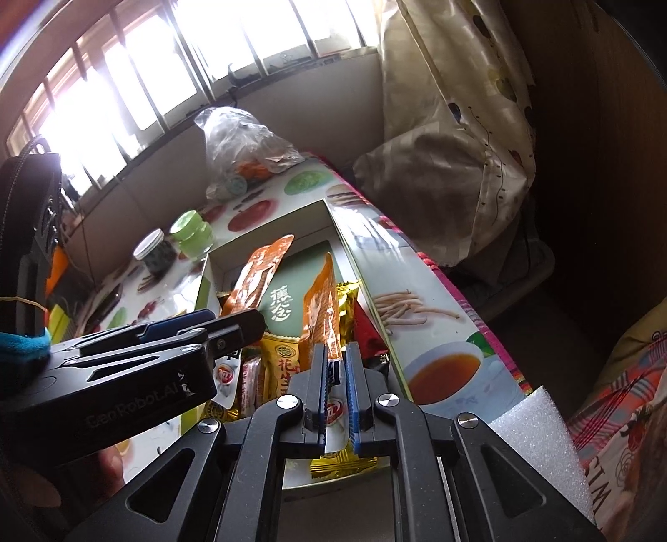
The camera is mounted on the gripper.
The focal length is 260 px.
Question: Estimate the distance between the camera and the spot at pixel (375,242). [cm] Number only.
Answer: 24.2

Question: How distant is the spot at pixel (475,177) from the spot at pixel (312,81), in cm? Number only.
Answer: 44.1

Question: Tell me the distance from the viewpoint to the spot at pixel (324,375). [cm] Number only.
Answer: 9.6

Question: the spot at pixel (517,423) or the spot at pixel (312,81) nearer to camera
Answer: spot at pixel (517,423)

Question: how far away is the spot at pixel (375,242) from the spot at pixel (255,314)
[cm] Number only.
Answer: 14.7

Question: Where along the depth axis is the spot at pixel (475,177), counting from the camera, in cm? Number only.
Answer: 42.6

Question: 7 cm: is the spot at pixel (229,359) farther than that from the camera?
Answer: yes

